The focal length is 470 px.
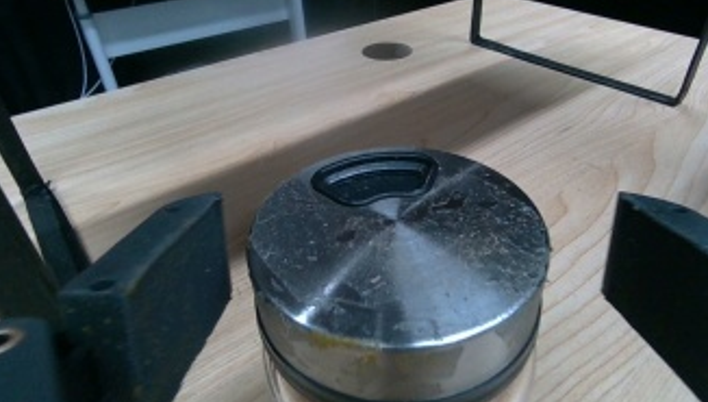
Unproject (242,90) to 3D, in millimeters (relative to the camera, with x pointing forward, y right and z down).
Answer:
(507, -119, -119)

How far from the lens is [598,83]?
46.5 cm

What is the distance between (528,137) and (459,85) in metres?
0.121

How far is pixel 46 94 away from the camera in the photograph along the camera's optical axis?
1642 millimetres

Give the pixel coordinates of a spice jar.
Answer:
(398, 298)

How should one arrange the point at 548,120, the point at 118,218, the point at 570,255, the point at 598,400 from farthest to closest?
1. the point at 548,120
2. the point at 118,218
3. the point at 570,255
4. the point at 598,400

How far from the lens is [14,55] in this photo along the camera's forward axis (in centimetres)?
154.2

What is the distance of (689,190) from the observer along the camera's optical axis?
0.317 meters

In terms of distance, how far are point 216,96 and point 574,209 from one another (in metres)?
0.368

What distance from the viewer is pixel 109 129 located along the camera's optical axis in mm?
453

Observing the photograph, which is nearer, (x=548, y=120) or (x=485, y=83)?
(x=548, y=120)

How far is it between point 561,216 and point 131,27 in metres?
1.349

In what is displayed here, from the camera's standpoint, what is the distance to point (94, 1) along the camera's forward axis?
1405mm

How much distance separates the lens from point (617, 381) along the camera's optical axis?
0.695ft

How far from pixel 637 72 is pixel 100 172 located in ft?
1.709

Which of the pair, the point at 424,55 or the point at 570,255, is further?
the point at 424,55

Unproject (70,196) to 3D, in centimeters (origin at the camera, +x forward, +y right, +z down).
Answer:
(36.5, -21.6, -0.3)

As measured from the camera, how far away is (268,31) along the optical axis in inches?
64.13
